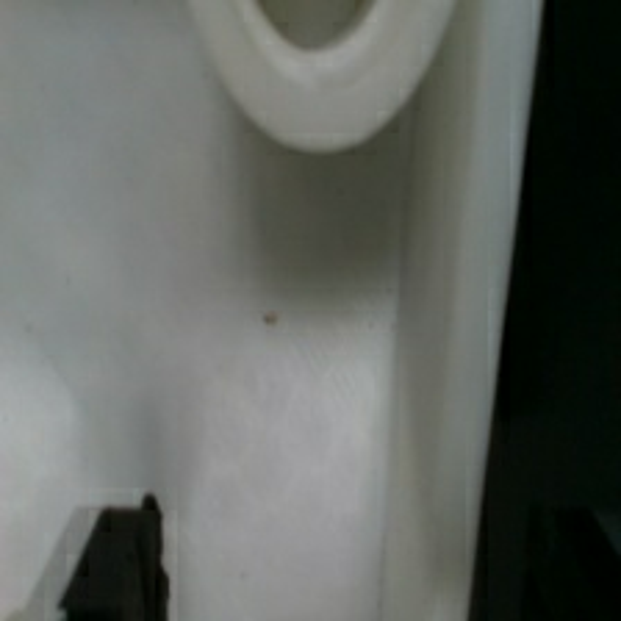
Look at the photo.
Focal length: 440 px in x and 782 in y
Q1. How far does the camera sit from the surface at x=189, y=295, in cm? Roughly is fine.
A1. 12 cm

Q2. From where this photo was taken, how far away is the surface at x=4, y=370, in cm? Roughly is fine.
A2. 12 cm

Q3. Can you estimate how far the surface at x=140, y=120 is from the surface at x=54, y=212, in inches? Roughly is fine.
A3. 1 in

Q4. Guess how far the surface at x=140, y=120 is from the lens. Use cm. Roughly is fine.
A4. 11 cm

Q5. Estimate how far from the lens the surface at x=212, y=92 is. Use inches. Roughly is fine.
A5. 4 in

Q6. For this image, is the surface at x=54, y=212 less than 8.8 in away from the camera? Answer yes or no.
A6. yes

